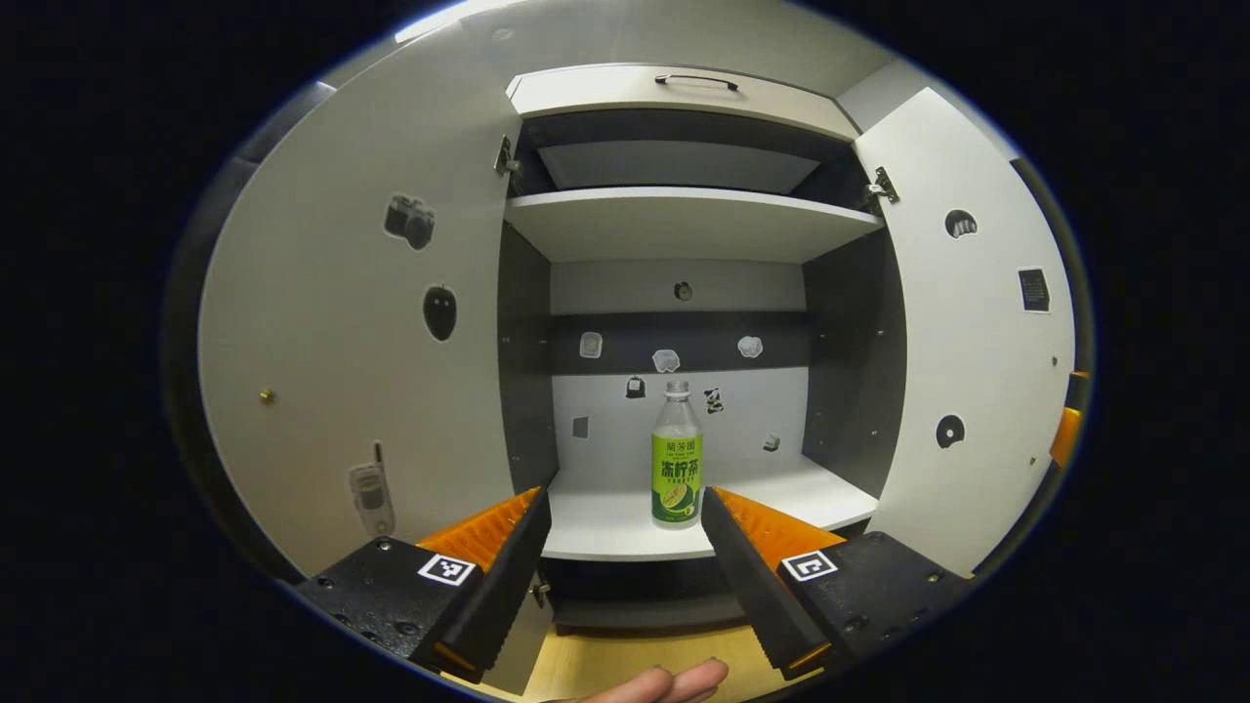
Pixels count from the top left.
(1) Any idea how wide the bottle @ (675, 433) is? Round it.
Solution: 5 cm
